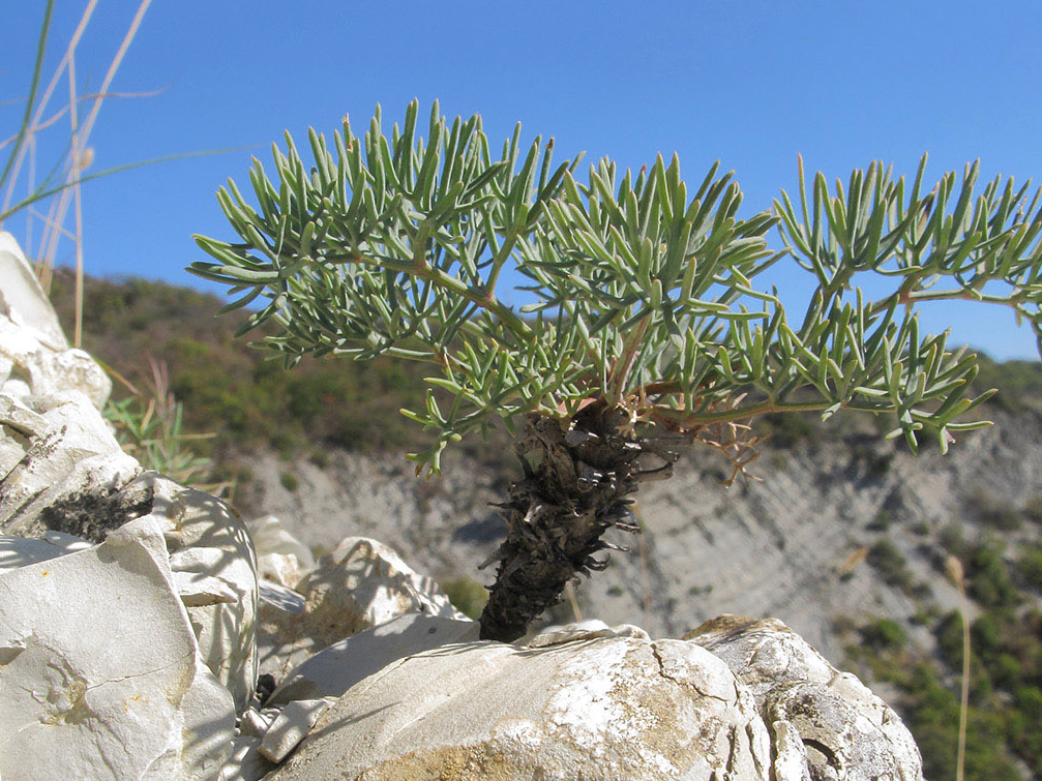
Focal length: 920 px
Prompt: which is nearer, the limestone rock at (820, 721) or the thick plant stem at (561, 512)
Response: The limestone rock is the nearer one.

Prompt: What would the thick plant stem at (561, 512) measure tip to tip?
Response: Roughly 75 mm.

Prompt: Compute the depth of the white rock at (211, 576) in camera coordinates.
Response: Its depth is about 251 mm.

